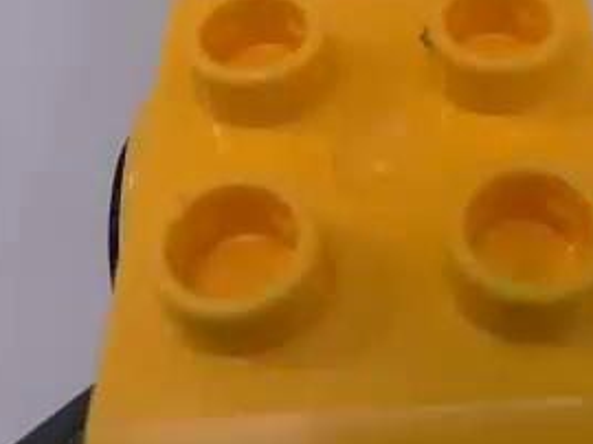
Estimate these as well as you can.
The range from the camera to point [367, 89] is 8.0 cm.
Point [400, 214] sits 7.3 cm from the camera.
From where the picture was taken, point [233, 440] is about 6.6 cm away.
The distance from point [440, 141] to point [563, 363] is 2.3 cm.
